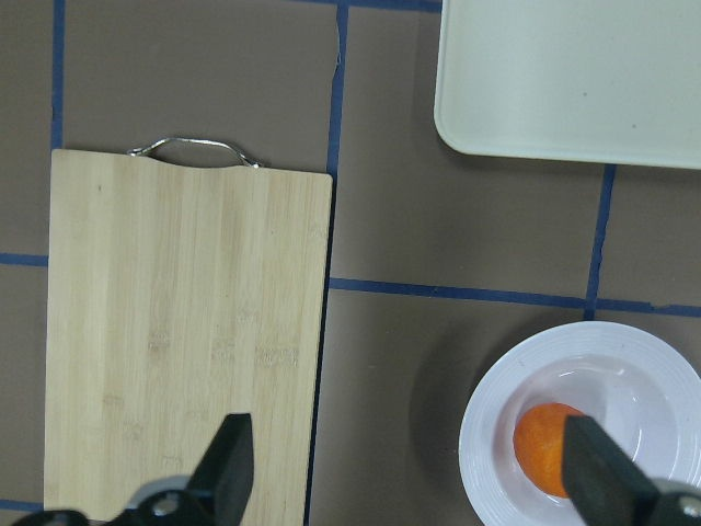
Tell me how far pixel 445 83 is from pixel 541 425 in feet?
0.977

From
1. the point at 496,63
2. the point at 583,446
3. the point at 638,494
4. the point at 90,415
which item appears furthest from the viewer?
the point at 90,415

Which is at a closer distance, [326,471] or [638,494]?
[638,494]

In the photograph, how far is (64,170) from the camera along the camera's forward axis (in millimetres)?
436

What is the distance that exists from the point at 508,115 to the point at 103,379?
42.6cm

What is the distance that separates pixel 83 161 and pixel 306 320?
0.769 ft

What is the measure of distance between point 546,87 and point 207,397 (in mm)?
400

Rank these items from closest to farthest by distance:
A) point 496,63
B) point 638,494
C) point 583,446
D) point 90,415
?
point 638,494
point 583,446
point 496,63
point 90,415

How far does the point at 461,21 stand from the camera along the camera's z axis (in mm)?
427

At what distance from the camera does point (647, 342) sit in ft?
1.403

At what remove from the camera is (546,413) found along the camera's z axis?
432 mm

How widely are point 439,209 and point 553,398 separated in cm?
19.8

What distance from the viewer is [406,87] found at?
1.432 ft

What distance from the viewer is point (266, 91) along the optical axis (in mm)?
438

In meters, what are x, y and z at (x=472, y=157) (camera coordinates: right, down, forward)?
(0.104, -0.094, 0.443)

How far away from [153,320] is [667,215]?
46.2 centimetres

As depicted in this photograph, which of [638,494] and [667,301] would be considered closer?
[638,494]

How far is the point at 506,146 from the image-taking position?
438 mm

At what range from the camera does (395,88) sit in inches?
17.19

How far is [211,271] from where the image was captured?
0.442m

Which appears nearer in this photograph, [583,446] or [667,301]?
[583,446]

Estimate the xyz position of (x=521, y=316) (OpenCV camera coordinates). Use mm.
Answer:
(152, 46, 459)

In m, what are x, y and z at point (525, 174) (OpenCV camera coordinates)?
(0.150, -0.079, 0.444)
